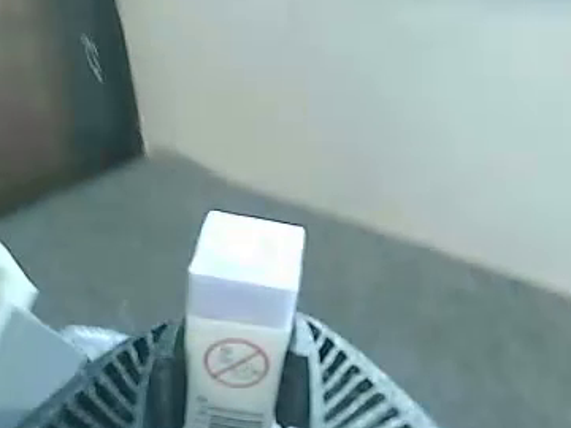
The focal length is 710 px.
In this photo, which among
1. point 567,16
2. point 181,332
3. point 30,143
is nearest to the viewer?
point 181,332

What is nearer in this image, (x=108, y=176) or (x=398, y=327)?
(x=398, y=327)

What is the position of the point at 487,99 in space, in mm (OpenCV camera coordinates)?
(139, -79, 494)

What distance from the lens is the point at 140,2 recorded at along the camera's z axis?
671mm

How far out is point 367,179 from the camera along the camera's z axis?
1.956 feet

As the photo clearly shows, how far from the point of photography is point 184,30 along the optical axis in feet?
2.135

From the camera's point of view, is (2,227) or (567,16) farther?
(2,227)

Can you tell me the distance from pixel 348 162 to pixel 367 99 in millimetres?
65

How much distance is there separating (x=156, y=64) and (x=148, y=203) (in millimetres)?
138

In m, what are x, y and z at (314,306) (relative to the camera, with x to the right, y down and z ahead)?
(0.022, 0.070, 0.539)

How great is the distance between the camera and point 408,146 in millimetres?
555

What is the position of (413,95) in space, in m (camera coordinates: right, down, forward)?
(0.094, -0.088, 0.529)

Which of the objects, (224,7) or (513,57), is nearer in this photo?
(513,57)

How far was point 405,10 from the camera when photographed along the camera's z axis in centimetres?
49.8

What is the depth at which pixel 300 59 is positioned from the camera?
1.901 ft

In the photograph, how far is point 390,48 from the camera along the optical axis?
520mm

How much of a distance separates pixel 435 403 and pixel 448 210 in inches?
6.75

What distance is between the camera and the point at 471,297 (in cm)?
53.6

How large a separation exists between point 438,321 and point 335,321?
0.240 ft

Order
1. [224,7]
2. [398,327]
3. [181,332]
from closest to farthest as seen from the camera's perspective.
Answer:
1. [181,332]
2. [398,327]
3. [224,7]

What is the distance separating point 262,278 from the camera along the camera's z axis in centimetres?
11.5

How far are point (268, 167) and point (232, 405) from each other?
1.793 feet

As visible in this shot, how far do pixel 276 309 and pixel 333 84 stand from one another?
471 mm
